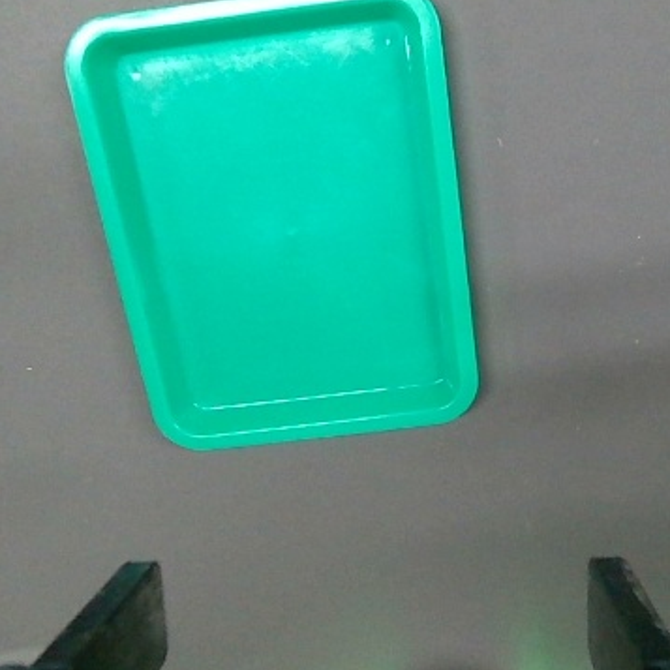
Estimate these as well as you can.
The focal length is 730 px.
the green tray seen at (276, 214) axial distance ahead of gripper - 41.1 cm
sideways offset of the green tray from fingertips - 10.5 cm to the left
